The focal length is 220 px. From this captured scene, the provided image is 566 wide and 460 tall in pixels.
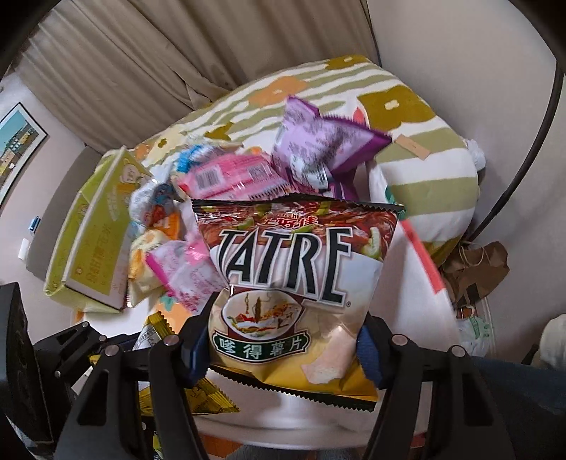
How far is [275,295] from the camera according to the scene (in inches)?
3.07

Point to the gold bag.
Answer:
[209, 396]

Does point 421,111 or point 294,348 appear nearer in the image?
point 294,348

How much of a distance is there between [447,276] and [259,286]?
2.201 ft

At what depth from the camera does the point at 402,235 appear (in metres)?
0.122

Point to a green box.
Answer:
(92, 241)

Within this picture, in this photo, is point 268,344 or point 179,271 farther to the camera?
point 179,271

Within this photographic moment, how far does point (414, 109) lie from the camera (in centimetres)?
45.4

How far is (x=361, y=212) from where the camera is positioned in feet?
0.315

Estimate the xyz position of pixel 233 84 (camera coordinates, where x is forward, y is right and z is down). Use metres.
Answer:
(1.067, -0.315, -0.977)

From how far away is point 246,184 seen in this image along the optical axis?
176 mm

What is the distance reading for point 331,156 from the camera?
0.163 m

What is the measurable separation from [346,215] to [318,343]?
0.057 m

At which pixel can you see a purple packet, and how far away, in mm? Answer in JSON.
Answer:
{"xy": [318, 141], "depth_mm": 162}

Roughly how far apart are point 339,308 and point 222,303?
0.153ft

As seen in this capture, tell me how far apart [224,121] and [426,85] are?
2.947 feet

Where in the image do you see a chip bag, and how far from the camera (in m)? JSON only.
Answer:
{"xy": [290, 268], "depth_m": 0.082}

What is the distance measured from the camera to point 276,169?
0.637ft

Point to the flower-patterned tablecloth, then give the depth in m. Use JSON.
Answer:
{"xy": [424, 170], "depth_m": 0.383}

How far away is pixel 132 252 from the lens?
24.6 cm

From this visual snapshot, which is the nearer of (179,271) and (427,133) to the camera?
(179,271)

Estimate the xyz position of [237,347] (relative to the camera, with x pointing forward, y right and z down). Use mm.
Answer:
(77, -18, 41)

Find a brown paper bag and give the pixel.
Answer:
[477, 268]
